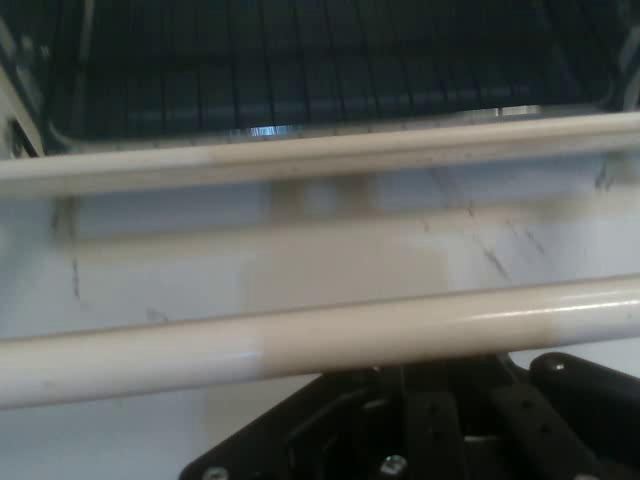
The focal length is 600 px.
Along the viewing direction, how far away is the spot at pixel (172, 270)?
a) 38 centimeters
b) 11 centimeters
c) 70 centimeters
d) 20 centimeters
a
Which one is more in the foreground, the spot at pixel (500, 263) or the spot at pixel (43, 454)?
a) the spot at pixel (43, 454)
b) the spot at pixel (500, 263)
a
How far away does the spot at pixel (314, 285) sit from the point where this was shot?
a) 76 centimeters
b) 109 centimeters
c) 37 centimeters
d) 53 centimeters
c
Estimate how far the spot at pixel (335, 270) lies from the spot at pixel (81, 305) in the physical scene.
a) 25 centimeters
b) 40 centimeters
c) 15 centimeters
c
